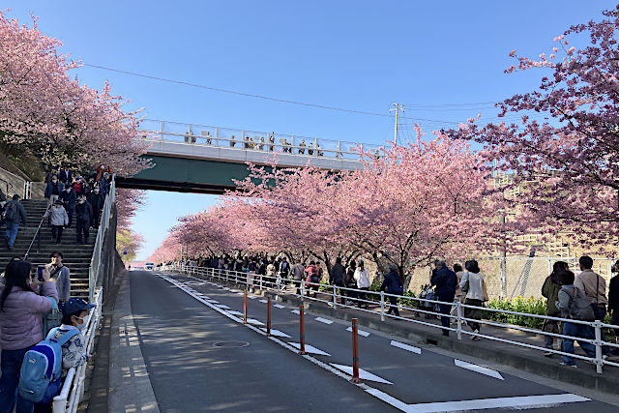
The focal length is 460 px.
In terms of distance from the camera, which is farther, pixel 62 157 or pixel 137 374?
pixel 62 157

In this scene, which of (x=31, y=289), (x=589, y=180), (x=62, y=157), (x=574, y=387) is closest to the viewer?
(x=31, y=289)

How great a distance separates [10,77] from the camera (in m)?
24.9

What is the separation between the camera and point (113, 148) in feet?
98.7

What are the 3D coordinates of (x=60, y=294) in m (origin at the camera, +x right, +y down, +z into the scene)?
(-4.93, 1.74, 9.20)

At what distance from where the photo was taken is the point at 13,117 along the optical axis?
24.8 metres

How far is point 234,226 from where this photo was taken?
137 feet

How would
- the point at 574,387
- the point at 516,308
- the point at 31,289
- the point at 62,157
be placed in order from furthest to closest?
the point at 62,157, the point at 516,308, the point at 574,387, the point at 31,289

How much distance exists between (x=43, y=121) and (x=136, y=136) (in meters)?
6.96

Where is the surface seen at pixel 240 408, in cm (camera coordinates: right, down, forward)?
(-86, 251, 578)

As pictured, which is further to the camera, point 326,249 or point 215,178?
point 215,178

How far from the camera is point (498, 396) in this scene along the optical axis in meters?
6.54

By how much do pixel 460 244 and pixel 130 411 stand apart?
523 inches

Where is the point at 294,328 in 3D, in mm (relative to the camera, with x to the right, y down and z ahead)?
(-413, 3356, 12797)

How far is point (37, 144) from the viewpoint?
94.6ft

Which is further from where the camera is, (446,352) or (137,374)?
(446,352)

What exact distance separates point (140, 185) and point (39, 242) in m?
22.4

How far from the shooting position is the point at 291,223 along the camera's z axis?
24.0 meters

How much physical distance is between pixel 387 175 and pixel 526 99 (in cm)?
1035

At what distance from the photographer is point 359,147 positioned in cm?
3195

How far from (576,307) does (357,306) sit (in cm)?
986

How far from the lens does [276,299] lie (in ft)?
73.6

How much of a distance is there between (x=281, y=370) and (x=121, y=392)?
2.51m
